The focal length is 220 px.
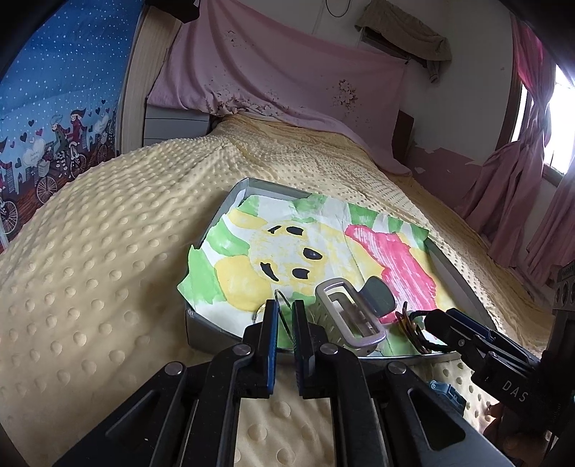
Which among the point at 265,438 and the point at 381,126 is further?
the point at 381,126

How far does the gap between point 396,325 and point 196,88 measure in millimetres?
1350

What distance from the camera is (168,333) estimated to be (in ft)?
0.400

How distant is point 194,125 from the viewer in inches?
40.24

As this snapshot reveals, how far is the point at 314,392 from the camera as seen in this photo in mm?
63

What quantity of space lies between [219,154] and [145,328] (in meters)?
0.397

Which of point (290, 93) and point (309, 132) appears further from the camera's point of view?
point (290, 93)

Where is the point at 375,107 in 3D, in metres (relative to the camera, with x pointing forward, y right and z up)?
(1.322, 0.695, 1.087)

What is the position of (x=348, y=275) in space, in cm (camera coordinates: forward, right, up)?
(23.6, 7.1, -2.7)

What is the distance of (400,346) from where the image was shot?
0.168 meters

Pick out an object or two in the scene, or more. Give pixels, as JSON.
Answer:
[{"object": "thin key ring", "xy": [280, 305]}]

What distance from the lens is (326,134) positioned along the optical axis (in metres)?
1.091

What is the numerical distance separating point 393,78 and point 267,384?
1.998 m

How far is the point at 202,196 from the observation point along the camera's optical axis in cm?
27.1

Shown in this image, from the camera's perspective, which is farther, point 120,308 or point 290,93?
point 290,93

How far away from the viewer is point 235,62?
3.229ft

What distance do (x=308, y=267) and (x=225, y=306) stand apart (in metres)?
0.104

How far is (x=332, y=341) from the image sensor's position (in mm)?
136
